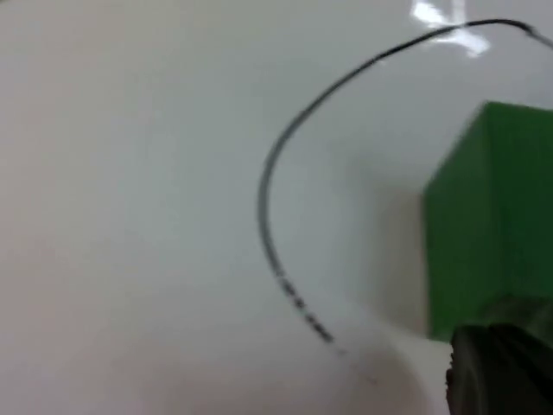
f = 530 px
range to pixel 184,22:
206 mm
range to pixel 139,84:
192 mm
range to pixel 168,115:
186 mm
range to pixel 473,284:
130 mm
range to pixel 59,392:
145 mm
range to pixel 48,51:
195 mm
